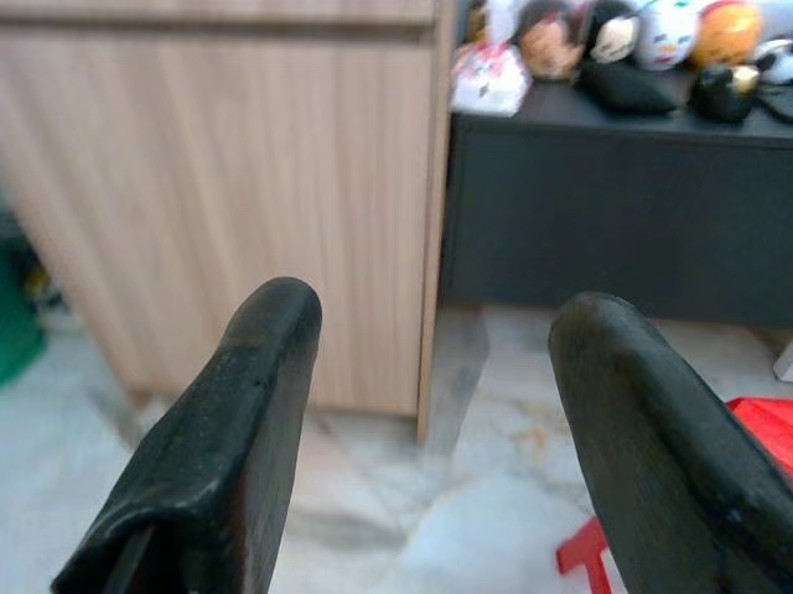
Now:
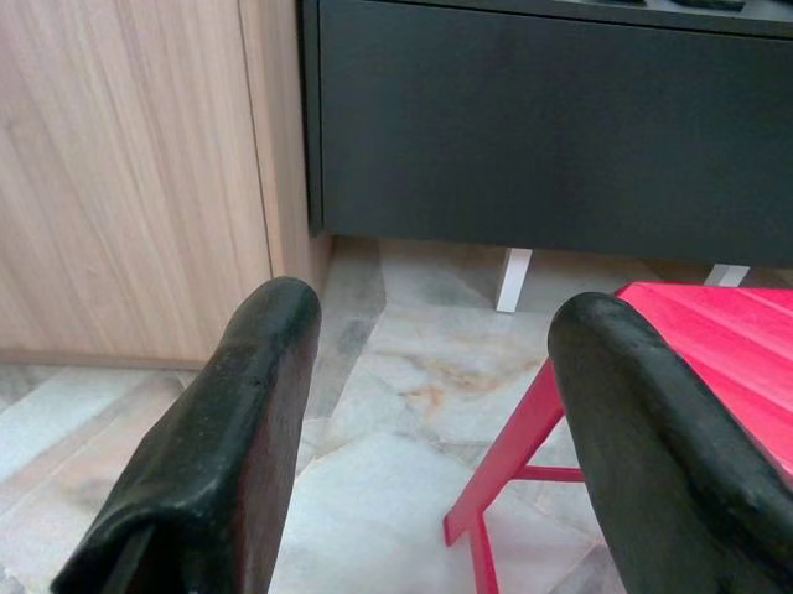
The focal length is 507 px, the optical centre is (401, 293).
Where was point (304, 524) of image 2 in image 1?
[439, 548]
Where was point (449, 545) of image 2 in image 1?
[562, 573]
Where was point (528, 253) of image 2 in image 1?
hidden
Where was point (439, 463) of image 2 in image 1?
[547, 501]
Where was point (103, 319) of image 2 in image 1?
hidden
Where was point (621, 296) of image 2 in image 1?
[733, 409]
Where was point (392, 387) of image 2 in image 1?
[501, 430]
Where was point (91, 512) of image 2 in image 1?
hidden
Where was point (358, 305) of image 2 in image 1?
[466, 351]
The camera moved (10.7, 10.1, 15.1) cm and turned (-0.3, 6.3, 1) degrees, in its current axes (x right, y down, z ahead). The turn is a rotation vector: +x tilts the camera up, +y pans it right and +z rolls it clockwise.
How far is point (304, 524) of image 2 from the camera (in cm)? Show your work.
Same point in image 1: (439, 548)
Lens distortion: small
Without the rotation = (439, 548) rotated by (0.3, -6.3, -1) degrees = (388, 544)
Parallax in x = 388 - 304 = 84 px
Pixels from centre = 388 - 401 = -13 px
Depth = (focal length * move right - pixels from centre * move ahead) / parallax = (507 * 10.7 - (-13) * 15.1) / 84 = (5424.9 - (-196.3)) / 84 = 5621.2 / 84 = 66.9 cm
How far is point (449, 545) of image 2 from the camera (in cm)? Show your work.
Same point in image 1: (562, 573)
Lens distortion: small
Without the rotation = (562, 573) rotated by (0.3, -6.3, -1) degrees = (507, 559)
Parallax in x = 507 - 449 = 58 px
Pixels from centre = 507 - 401 = 106 px
Depth = (focal length * move right - pixels from centre * move ahead) / parallax = (507 * 10.7 - 106 * 15.1) / 58 = (5424.9 - 1600.6) / 58 = 3824.3 / 58 = 65.9 cm
